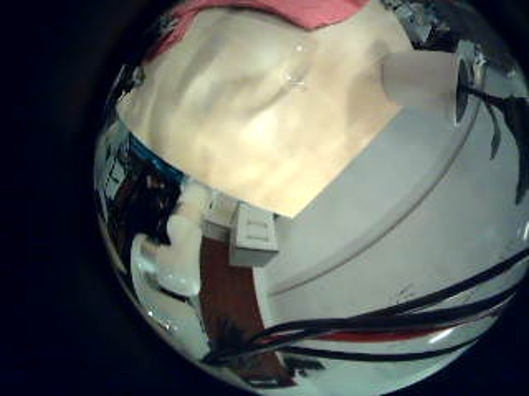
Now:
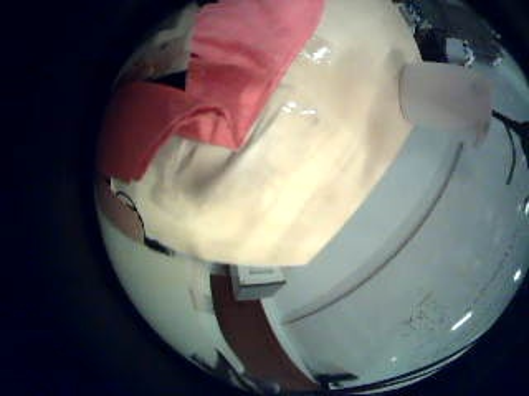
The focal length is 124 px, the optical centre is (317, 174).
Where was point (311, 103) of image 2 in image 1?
[300, 77]
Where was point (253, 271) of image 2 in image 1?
[251, 236]
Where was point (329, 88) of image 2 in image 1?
[315, 69]
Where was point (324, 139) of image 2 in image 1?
[310, 102]
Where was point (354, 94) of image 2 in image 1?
[335, 73]
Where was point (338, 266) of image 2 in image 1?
[329, 240]
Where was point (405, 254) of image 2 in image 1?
[393, 237]
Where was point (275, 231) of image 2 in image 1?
[270, 171]
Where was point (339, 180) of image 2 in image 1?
[323, 138]
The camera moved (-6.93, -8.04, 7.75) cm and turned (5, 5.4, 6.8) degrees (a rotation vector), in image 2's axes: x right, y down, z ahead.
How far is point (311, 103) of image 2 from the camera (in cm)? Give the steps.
In image 1: (300, 77)
Lens distortion: too large to triangulate
Depth by eye ≈ 15.4 cm
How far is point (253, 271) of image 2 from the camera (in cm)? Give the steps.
In image 1: (251, 236)
Lens distortion: too large to triangulate
Depth by eye ≈ 76.1 cm
